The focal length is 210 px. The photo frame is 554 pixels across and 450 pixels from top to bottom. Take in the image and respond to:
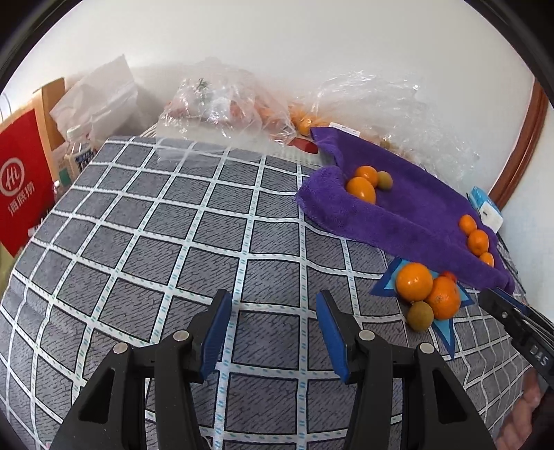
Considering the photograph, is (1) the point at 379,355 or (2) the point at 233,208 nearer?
(1) the point at 379,355

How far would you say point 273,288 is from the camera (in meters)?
0.134

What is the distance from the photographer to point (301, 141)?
0.318 m

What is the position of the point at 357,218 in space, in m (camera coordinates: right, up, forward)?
(0.071, 0.019, 0.170)

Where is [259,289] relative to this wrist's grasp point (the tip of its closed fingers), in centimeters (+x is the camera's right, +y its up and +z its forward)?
(-0.9, 0.4, 0.3)

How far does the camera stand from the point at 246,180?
20.3 centimetres

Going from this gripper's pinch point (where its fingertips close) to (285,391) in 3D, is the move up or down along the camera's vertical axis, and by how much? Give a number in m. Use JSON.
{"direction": "down", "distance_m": 0.046}

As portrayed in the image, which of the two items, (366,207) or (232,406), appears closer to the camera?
(232,406)

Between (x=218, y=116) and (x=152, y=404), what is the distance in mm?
297

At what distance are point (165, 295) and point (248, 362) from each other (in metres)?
0.064

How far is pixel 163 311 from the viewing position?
0.109 metres

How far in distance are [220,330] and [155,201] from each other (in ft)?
0.431

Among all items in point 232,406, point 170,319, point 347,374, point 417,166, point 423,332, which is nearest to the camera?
point 347,374

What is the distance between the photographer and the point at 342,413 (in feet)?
0.282

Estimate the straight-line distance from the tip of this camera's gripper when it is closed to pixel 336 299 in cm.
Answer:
4.6

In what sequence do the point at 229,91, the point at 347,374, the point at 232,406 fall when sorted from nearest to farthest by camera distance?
the point at 347,374 < the point at 232,406 < the point at 229,91

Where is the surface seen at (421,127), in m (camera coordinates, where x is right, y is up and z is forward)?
(0.321, 0.245, 0.330)

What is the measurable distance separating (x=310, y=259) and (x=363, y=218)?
0.195ft

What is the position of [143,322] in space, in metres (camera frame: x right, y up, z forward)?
(-0.075, -0.048, 0.100)

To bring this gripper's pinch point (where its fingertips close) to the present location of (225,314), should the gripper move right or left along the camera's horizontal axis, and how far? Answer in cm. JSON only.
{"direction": "left", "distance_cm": 2.4}

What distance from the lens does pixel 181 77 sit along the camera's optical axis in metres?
0.340

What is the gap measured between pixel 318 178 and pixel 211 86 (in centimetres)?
22.4

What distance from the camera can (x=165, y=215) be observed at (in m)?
0.156

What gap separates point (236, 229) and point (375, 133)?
0.364m

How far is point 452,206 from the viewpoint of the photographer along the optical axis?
300 mm

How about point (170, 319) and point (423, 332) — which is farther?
point (423, 332)

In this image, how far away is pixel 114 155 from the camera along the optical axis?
181mm
